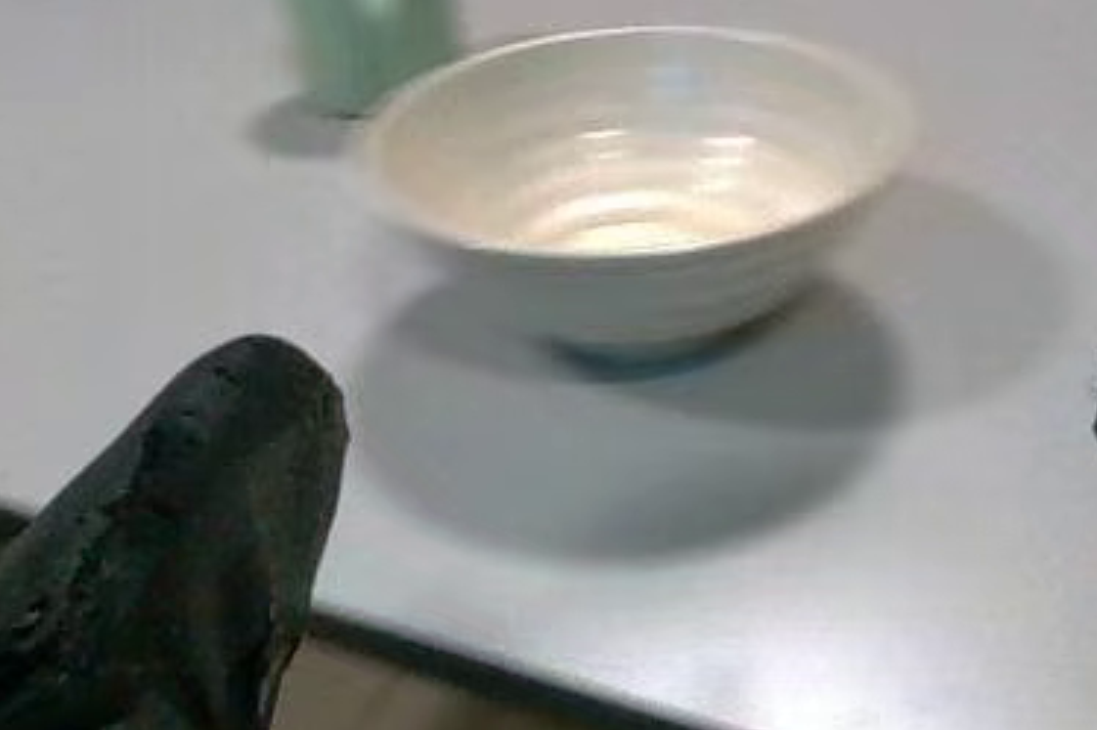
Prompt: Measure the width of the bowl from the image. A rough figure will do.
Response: Roughly 138 millimeters.

